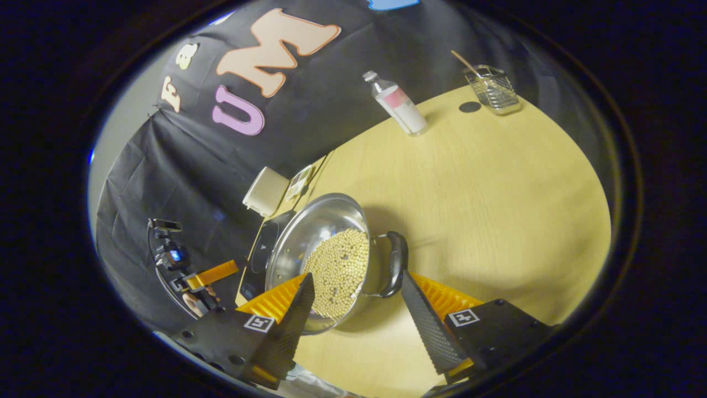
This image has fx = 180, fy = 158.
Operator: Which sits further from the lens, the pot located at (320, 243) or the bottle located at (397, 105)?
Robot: the pot
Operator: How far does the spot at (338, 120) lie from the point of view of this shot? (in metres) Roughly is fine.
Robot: 0.54 metres
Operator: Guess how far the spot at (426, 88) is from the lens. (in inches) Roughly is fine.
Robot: 14 inches
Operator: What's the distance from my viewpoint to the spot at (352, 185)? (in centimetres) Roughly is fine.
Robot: 43 centimetres
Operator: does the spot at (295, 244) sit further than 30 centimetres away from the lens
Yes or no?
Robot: yes
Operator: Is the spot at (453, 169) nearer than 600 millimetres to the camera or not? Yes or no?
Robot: yes
